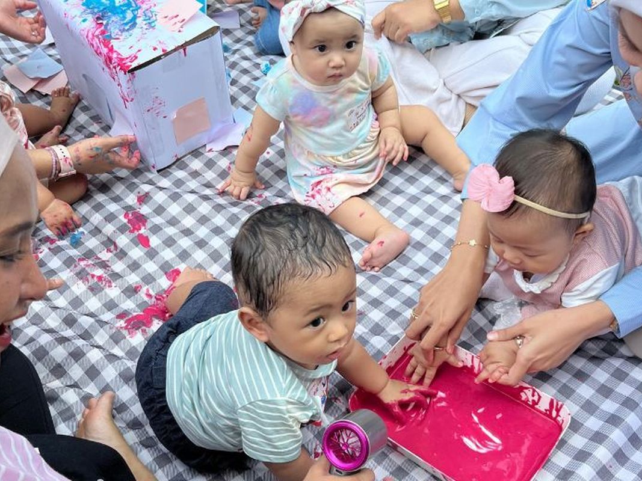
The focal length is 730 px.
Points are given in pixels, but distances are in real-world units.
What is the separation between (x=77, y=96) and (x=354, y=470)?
4.30 feet

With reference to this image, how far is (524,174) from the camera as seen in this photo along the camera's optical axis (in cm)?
111

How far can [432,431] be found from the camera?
3.96ft

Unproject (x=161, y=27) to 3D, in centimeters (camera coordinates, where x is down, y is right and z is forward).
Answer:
(-46, -34, 157)

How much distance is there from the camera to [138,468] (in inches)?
44.8

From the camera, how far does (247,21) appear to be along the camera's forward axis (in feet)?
7.00

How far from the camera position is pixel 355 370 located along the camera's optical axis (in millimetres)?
1175

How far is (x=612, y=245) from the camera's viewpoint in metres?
1.22

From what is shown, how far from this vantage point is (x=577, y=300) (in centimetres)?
122

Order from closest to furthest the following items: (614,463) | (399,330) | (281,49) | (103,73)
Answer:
(614,463), (399,330), (103,73), (281,49)

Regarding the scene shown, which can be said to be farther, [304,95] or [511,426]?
[304,95]

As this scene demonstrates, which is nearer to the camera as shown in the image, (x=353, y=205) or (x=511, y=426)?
(x=511, y=426)

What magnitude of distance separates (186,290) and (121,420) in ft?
0.86

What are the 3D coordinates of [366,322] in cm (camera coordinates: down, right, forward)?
(16, 9, 137)

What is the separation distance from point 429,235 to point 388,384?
425 millimetres

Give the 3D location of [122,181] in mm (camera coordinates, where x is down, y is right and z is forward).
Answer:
(-135, -458, 1684)

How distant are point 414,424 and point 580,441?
0.88 feet

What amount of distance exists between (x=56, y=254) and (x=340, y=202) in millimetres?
601

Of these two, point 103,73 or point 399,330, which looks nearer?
point 399,330

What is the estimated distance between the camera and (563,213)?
1.10 m

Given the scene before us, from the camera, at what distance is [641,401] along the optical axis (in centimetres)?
123

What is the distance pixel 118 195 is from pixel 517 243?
932 millimetres

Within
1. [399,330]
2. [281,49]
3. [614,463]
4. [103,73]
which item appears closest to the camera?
[614,463]
